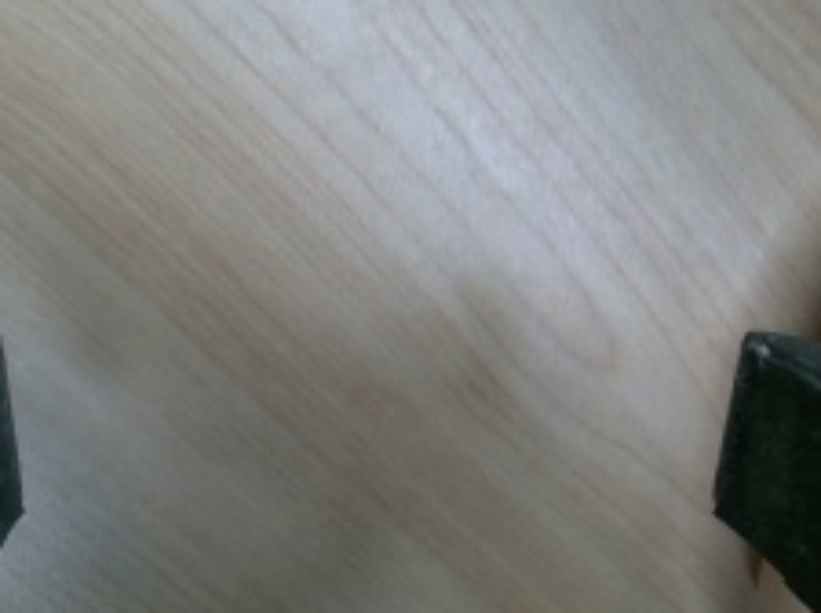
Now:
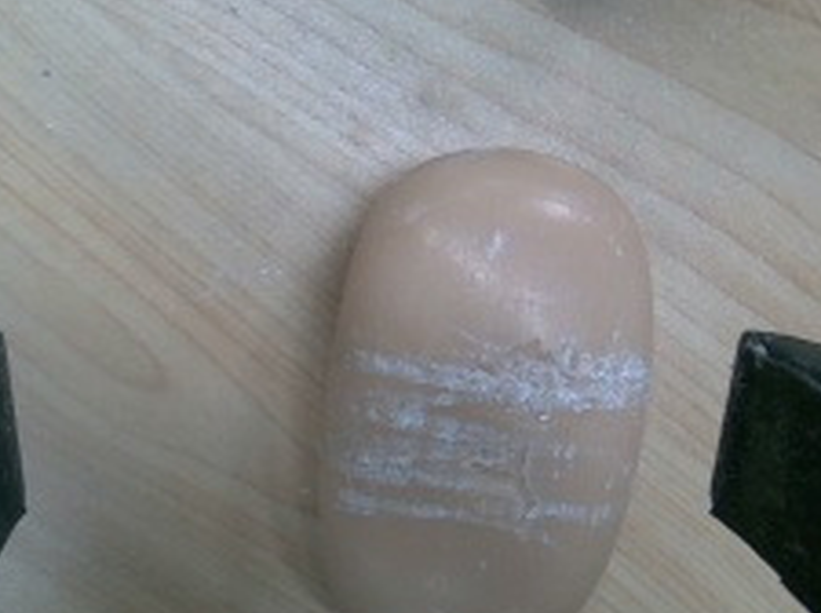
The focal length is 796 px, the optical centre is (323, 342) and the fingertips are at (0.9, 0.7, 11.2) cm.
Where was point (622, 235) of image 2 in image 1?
out of view
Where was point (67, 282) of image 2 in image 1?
[535, 232]
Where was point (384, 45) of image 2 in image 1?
out of view
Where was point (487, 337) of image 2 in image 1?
out of view
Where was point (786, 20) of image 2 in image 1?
out of view
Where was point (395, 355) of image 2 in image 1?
out of view
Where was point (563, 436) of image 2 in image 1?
out of view
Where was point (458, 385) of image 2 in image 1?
out of view
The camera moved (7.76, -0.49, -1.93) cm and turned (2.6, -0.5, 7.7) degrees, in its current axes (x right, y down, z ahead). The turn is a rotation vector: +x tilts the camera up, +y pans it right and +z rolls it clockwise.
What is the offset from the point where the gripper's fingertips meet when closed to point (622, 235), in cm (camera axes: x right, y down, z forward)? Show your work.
In image 1: out of view, so can't triangulate
Estimated depth ≈ 13.5 cm
Right of the camera = (x − centre x) × depth ÷ focal length = (622 − 323) × 13.5 ÷ 796 = 5.1 cm
Down from the camera = (y − centre y) × depth ÷ focal length = (235 − 342) × 13.5 ÷ 796 = -1.8 cm
From the fingertips = (right, down, depth) − fingertips = (5.1, -1.8, 13.5) − (0.9, 0.7, 11.2) = (4.2, -2.5, 2.3) cm
Would the fingertips close on that exact spot? no
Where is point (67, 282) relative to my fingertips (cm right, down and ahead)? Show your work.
In image 1: (535, 232)
Lens distortion: small
Without the rotation = (535, 232) rotated by (-2.6, 0.5, -7.7) degrees = (527, 241)
Shift in x = 527 − 67 = 460 px
Pixels from centre = 527 − 323 = 204 px
Depth = (focal length × move right − pixels from centre × move ahead) ÷ shift = (796 × 7.76 − 204 × (-1.93)) ÷ 460 = (6176.96 − (-393.72)) ÷ 460 = 6570.68 ÷ 460 = 14.3 cm
Right of the camera = (x − centre x) × depth ÷ focal length = (67 − 323) × 14.3 ÷ 796 = -4.6 cm
Down from the camera = (y − centre y) × depth ÷ focal length = (282 − 342) × 14.3 ÷ 796 = -1.1 cm
From the fingertips = (right, down, depth) − fingertips = (-4.6, -1.1, 14.3) − (0.9, 0.7, 11.2) = (-5.5, -1.8, 3.1) cm
Would the fingertips close on that exact spot? no
